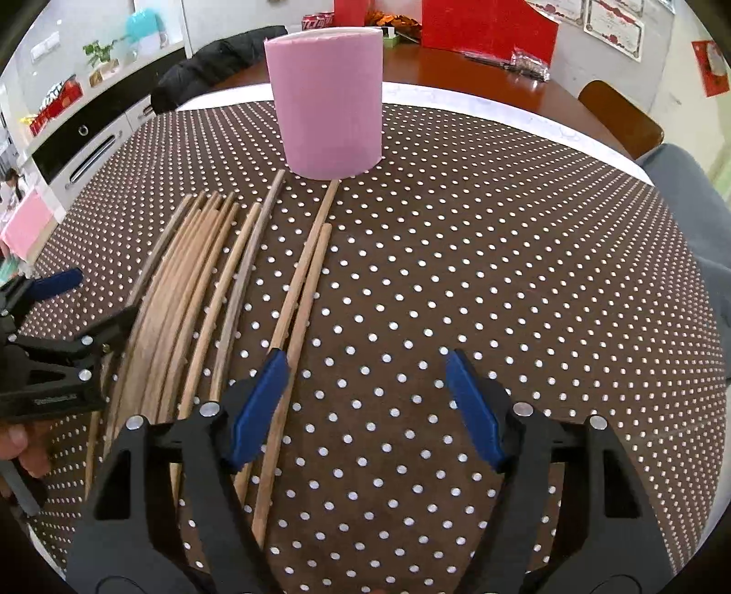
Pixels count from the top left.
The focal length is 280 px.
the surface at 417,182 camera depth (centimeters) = 20.0
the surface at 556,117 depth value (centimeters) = 32.9
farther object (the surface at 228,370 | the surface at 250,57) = surface at 250,57
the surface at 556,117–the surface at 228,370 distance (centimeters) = 54.1
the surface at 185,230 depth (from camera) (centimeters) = 17.6
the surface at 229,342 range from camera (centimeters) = 13.0
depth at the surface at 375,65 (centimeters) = 14.4
